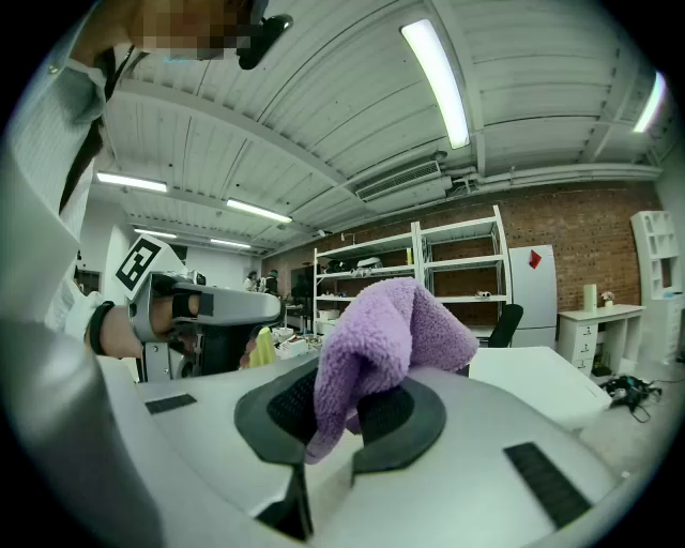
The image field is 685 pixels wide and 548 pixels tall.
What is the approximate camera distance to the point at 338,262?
118.61 inches

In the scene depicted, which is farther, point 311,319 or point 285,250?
point 285,250

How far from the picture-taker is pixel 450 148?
61.95 inches

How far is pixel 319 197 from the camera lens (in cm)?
256.3

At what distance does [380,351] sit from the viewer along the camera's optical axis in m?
0.07

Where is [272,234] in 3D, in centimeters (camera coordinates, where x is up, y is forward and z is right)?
(115.9, 477.1, -228.5)

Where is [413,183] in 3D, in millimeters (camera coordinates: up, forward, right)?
(1271, 2056, 990)

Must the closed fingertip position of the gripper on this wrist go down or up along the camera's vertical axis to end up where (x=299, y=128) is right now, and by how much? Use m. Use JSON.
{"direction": "up", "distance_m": 1.676}

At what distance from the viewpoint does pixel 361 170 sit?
2.21 meters

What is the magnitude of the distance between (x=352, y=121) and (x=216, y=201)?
2.88 m

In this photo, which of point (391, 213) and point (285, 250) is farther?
point (285, 250)

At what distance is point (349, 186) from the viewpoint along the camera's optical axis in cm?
242.7

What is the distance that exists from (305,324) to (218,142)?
3.96 m

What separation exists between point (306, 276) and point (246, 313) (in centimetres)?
371.4

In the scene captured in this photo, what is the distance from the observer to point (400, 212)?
268.1cm

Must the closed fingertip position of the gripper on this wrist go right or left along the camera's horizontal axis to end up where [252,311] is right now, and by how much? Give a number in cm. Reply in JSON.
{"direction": "left", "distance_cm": 7.7}

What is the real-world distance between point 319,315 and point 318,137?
307.5 cm

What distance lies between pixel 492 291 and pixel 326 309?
318.1 cm

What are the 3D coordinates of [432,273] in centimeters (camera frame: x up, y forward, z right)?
(-2.8, 230.8, 135.6)

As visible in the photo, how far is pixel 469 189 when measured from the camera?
1.83 meters

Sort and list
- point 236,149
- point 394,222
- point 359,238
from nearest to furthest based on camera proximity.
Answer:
point 236,149 → point 394,222 → point 359,238

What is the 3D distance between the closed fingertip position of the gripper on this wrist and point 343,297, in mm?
2621

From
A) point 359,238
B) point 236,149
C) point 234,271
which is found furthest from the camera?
point 234,271

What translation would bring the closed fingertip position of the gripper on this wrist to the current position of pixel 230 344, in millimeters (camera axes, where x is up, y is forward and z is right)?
(-21, 31, -110)

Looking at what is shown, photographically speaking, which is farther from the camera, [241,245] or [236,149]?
[241,245]

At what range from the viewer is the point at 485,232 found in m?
1.78

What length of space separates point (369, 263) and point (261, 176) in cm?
221.6
